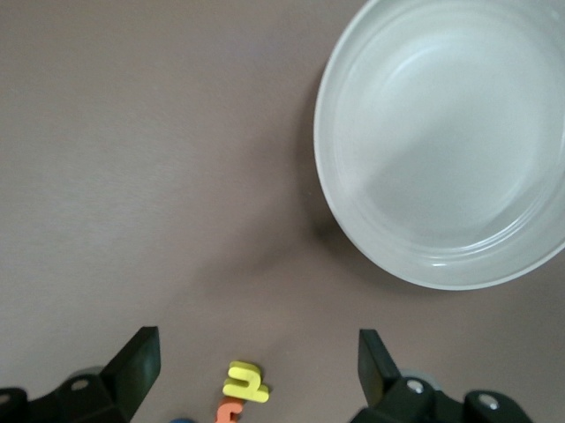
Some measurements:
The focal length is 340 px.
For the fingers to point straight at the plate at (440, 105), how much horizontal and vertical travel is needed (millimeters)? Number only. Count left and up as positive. -113, +122
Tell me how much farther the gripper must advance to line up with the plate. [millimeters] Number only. 71
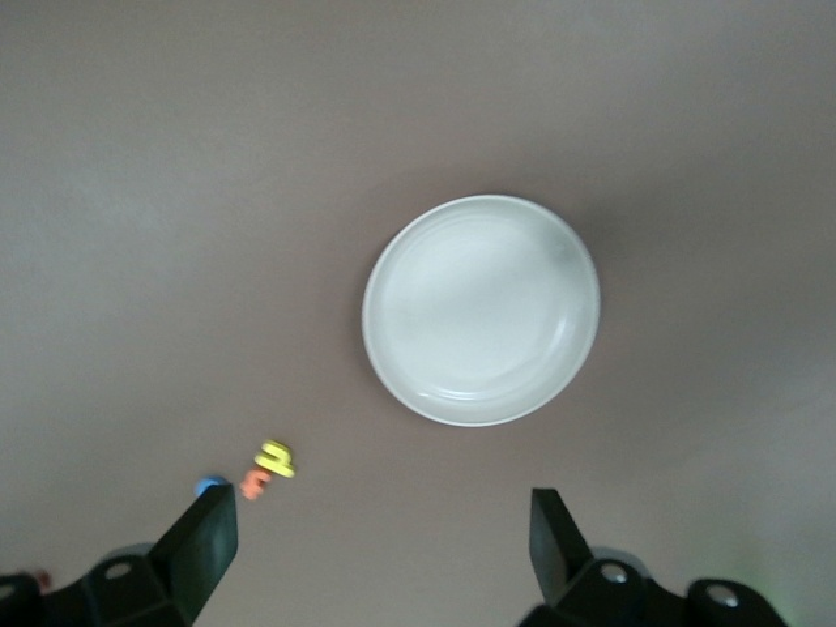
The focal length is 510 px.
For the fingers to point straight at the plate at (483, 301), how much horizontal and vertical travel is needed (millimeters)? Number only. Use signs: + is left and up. -67, +40
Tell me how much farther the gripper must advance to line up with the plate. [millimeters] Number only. 277
